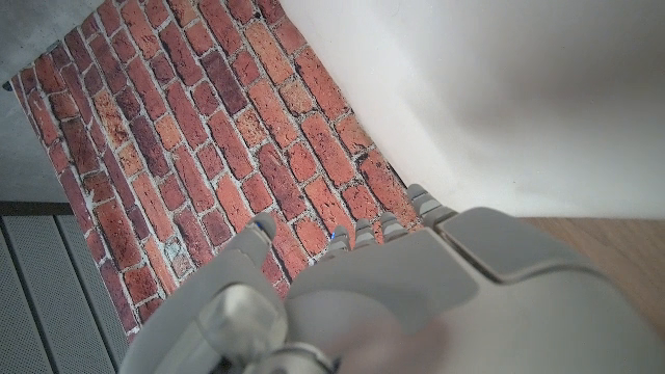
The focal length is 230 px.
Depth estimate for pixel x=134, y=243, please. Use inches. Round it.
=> About 25 inches
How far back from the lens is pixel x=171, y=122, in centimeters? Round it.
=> About 64 centimeters
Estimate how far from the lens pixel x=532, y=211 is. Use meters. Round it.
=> About 0.18 meters
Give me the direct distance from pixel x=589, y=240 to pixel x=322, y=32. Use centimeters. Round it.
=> About 42 centimeters
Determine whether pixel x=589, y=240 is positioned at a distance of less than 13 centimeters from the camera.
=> No
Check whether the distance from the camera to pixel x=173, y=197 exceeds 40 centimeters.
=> Yes
